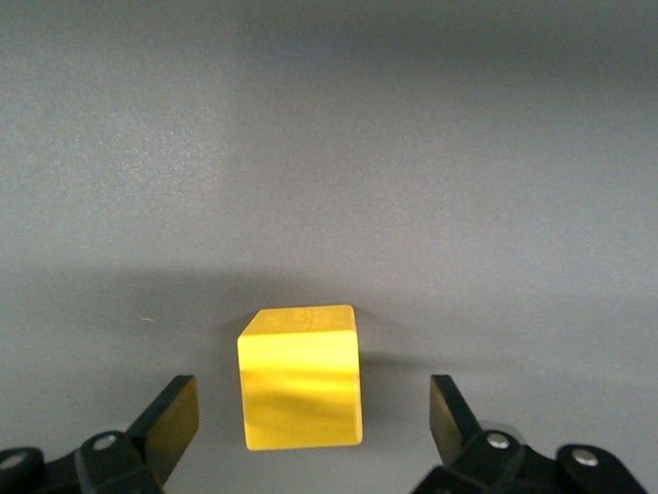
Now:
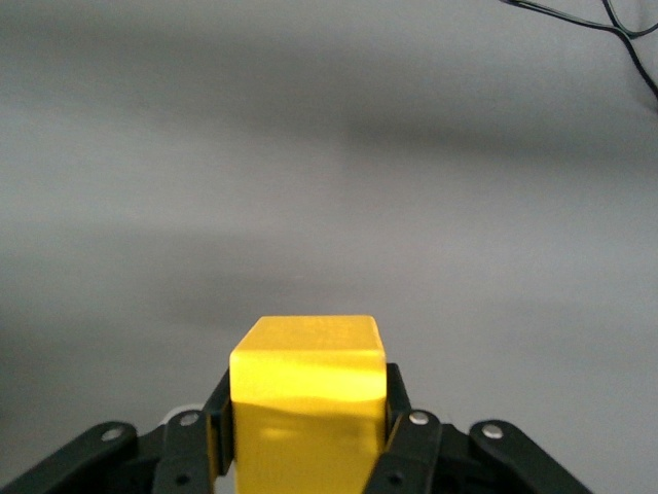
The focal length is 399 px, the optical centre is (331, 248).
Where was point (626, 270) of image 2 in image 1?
out of view
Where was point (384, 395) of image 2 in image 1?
moved
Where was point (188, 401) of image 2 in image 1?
out of view
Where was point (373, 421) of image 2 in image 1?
moved
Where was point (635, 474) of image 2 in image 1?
out of view
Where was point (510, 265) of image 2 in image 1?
[563, 289]
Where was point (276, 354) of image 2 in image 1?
moved
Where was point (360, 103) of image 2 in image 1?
out of view
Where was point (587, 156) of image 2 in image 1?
out of view
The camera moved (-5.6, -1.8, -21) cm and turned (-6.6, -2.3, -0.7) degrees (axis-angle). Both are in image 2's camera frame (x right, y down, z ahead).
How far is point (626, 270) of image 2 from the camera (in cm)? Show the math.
In image 1: out of view, so can't triangulate
Depth by eye ≈ 41.4 cm
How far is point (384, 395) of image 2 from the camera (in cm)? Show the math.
In image 1: it moved, so can't triangulate
Depth by eye ≈ 12.2 cm
